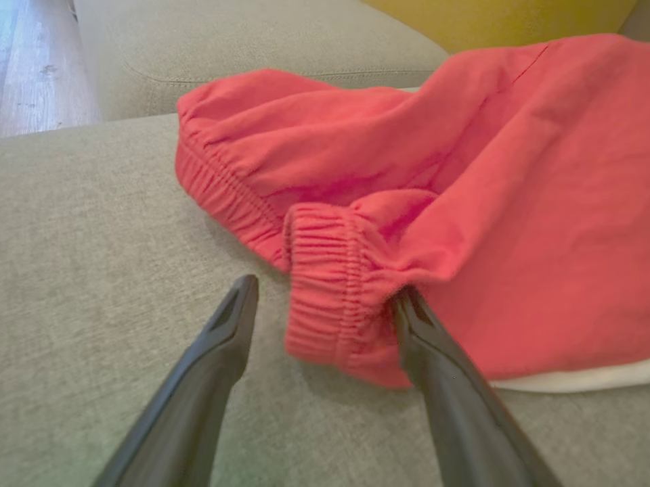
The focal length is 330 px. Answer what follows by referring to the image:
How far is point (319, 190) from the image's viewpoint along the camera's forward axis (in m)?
0.126

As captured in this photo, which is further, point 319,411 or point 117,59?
point 117,59

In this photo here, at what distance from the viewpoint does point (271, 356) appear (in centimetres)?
10.4

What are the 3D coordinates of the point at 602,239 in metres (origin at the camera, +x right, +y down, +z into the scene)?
(0.109, -0.002, 0.128)

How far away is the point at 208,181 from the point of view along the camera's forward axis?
0.402 feet

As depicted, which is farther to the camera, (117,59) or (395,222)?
(117,59)

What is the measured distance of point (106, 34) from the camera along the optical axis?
1.439 ft

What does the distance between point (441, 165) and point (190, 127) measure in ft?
0.339

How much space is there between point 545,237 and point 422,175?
5.4 centimetres

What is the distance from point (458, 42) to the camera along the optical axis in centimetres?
62.8

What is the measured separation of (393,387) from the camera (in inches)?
3.81

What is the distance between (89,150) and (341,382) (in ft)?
0.609

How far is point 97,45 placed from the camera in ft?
1.527

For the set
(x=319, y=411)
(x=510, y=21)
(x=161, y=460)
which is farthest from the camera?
(x=510, y=21)

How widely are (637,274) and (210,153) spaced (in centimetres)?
16.8

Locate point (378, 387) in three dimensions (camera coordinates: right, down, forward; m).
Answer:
(0.017, 0.045, 0.102)

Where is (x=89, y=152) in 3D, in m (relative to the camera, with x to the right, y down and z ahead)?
(-0.131, -0.051, 0.181)

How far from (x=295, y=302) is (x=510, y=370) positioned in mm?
77

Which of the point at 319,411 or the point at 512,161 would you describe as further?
the point at 512,161

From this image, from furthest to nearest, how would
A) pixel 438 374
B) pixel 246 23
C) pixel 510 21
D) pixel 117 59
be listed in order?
pixel 510 21 → pixel 246 23 → pixel 117 59 → pixel 438 374

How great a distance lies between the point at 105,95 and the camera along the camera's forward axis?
42.1 cm

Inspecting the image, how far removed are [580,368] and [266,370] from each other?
11.0cm

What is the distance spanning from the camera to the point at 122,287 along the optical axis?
0.114m
